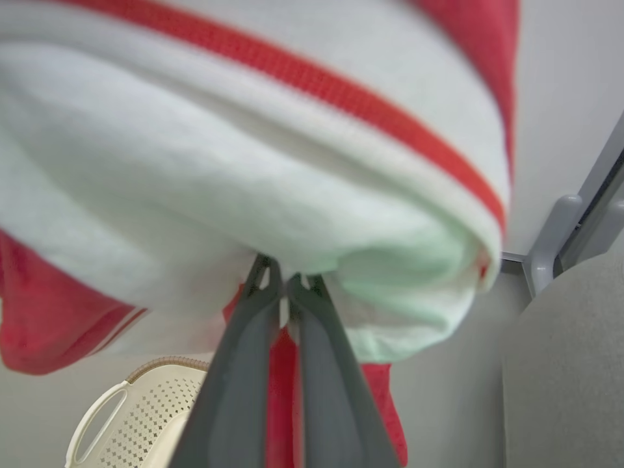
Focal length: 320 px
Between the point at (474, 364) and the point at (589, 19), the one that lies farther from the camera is the point at (474, 364).
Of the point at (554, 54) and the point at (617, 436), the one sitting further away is the point at (554, 54).
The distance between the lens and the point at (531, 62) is 476 mm.
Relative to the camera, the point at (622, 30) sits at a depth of 420 mm.
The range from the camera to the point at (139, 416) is 444 mm.
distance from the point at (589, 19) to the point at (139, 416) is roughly 840 mm
